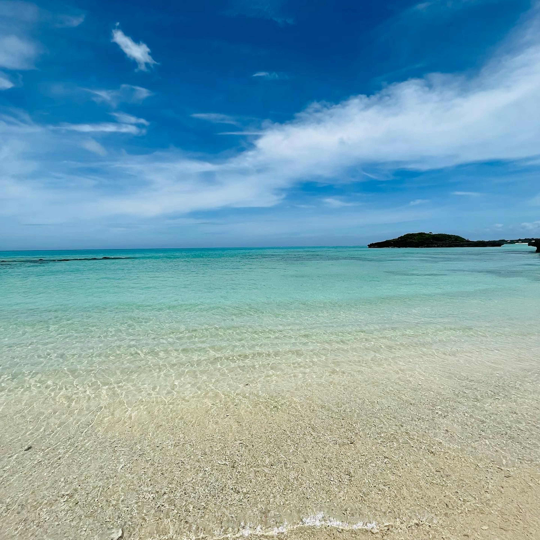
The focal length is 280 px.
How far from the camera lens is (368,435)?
12.4 ft

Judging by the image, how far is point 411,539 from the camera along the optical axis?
244 centimetres

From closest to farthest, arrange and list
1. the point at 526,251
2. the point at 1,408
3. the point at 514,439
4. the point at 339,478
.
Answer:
the point at 339,478 < the point at 514,439 < the point at 1,408 < the point at 526,251

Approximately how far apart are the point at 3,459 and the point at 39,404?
1.39 metres

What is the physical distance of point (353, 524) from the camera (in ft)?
8.48

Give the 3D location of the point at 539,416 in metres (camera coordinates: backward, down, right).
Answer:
(-4.12, 2.15, 3.96)

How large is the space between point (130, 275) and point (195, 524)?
2685 cm

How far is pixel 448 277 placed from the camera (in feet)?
72.7

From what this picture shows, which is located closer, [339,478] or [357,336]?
[339,478]

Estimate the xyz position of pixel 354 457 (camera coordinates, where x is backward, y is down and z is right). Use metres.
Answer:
(-3.36, 2.24, 1.01)

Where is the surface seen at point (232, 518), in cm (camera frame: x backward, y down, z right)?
(-269, 238, -36)

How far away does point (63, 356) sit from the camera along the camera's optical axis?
6773 mm

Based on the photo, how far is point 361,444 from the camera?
3.58m

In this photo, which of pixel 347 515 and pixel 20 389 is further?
pixel 20 389

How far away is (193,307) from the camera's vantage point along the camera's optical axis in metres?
11.9

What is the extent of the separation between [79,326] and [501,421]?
1086 centimetres

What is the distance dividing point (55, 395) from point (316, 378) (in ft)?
15.6

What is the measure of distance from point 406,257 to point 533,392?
54.6m

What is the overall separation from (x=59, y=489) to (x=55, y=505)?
0.21 metres

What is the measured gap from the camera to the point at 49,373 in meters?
5.86

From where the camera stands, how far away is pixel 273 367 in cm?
610

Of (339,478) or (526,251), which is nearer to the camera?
(339,478)

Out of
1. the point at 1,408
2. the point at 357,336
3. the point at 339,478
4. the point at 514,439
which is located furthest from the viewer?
the point at 357,336
